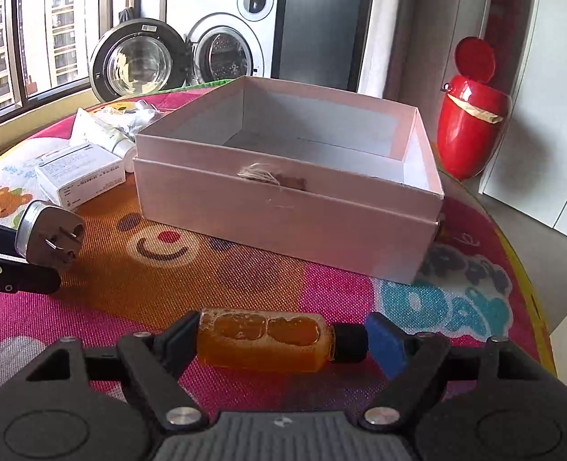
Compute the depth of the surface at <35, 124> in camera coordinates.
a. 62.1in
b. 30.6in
a

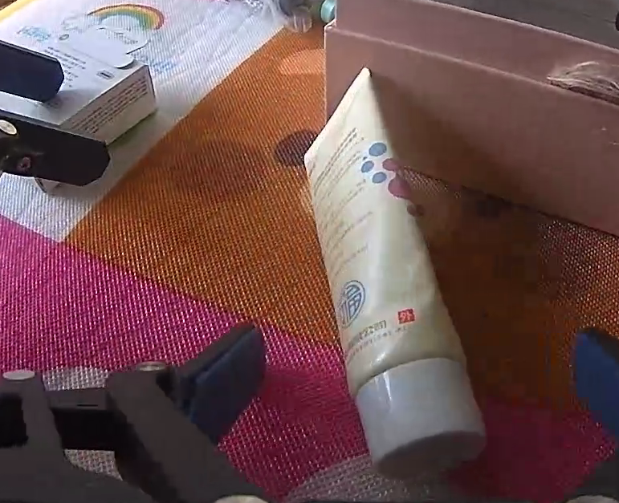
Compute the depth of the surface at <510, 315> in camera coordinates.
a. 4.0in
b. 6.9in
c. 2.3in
b

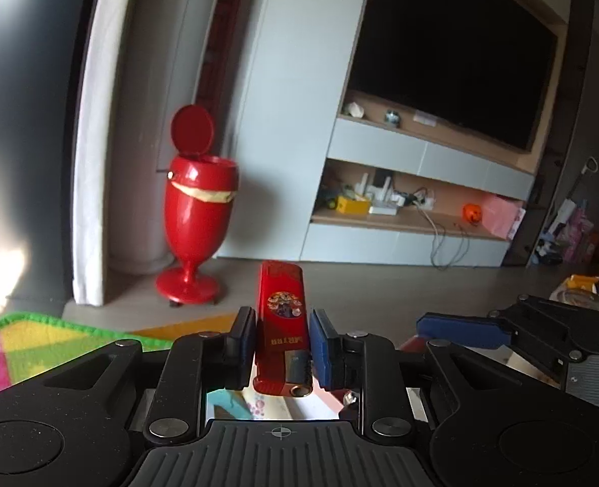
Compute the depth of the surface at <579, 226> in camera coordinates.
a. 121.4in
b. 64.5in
a

